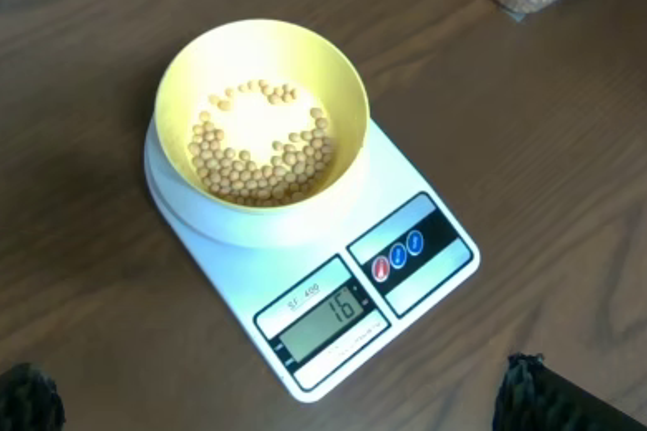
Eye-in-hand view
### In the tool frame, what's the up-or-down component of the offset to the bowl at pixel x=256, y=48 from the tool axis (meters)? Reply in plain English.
Move 0.014 meters up.

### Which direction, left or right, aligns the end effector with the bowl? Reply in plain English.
Left, I think.

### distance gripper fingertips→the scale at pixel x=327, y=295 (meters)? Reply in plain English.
0.239 meters, roughly.

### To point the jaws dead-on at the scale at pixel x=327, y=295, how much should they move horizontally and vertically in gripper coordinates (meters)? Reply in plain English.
Move the gripper 0.029 meters right and 0.123 meters down.

